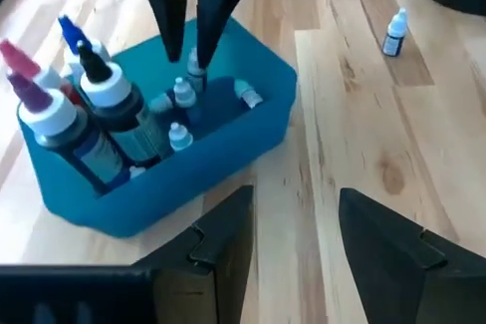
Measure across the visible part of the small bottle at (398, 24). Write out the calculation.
Actual size ≈ 4.7 cm
Endpoints: (389, 55), (404, 8)
Size in the image = √((404 - 389)² + (55 - 8)²) = 49 px
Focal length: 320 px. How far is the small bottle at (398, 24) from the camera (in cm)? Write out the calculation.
Distance from the camera = focal length · actual size / size in the image = 320 · 4.7 / 49 = 30.7 cm
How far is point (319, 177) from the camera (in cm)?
26.3
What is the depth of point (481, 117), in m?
0.289
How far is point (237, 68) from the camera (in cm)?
31.1
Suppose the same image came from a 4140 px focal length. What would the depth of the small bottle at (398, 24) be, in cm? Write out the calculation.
Distance from the camera = focal length · actual size / size in the image = 4140 · 4.7 / 49 = 397.1 cm
